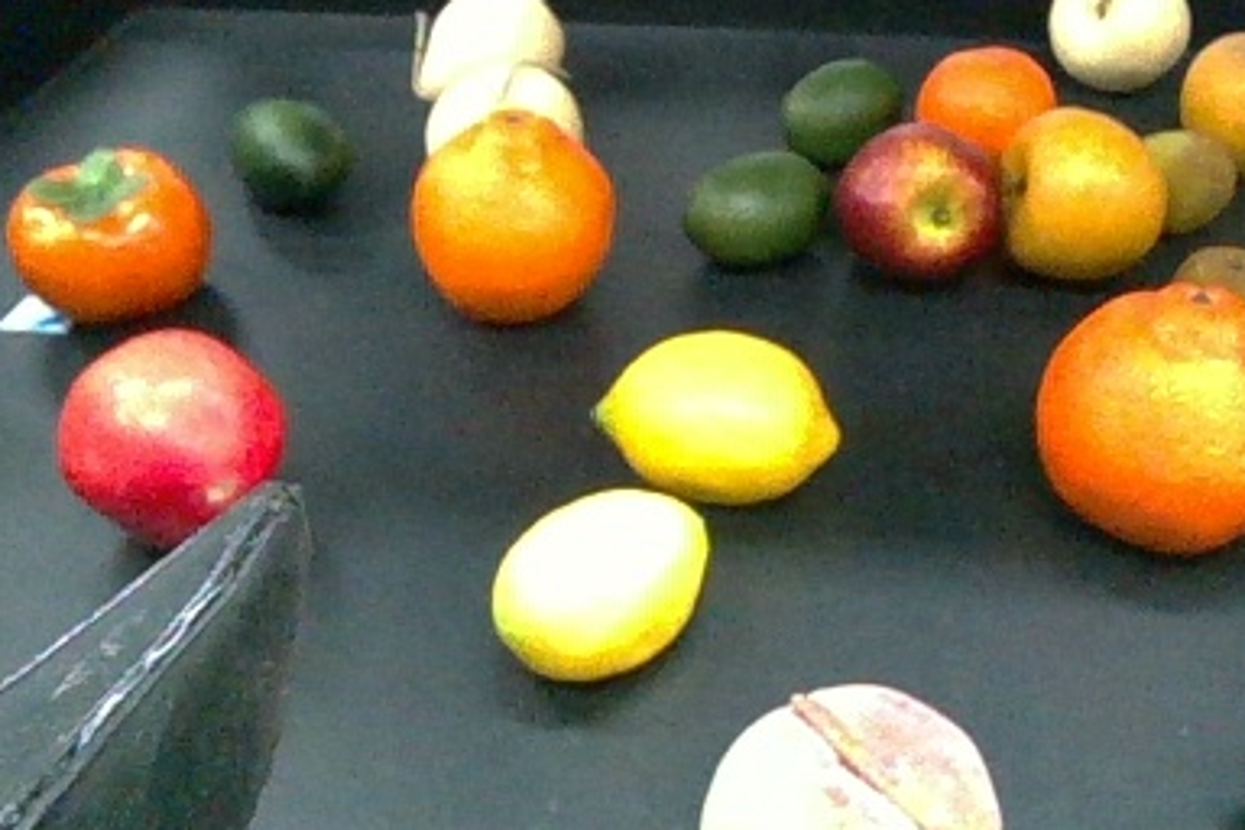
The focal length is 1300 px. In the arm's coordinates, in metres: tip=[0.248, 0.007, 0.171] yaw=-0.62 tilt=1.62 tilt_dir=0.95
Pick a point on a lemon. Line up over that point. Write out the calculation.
Lemon: at (718, 416)
Spot straight below the gripper: below the picture
Gap right in the picture ≈ -0.015 m
Gap up in the picture ≈ 0.342 m
Picture right, in the arm's axes = (cos(yaw), sin(yaw)) = (cos(-0.62), sin(-0.62)) = (0.814, -0.581)
Picture up, in the arm's axes = (-sin(yaw), cos(yaw)) = (0.581, 0.814)
Move = gap right · picture right + gap up · picture up = -0.015 · (0.814, -0.581) + 0.342 · (0.581, 0.814) = (0.186, 0.287) m
Goal = tip + move = (0.248, 0.007) + (0.186, 0.287) = (0.434, 0.294) m
Distance to move = √(0.186² + 0.287²) = 0.342 m
Already lined up (within 0.02 m)? 0.342 ≥ 0.02, so no
